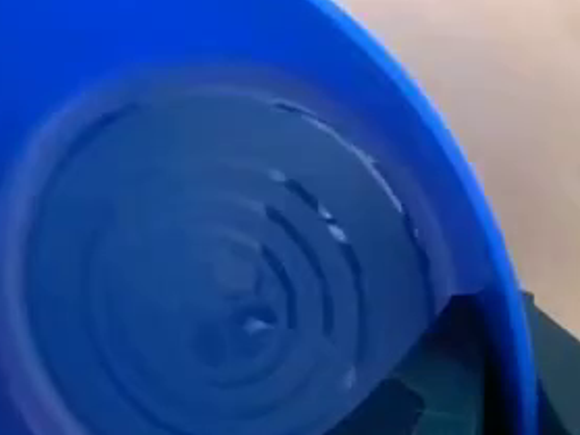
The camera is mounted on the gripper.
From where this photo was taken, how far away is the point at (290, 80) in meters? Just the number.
0.118
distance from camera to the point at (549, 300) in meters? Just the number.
0.110
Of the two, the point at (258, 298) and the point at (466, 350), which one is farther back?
point at (258, 298)
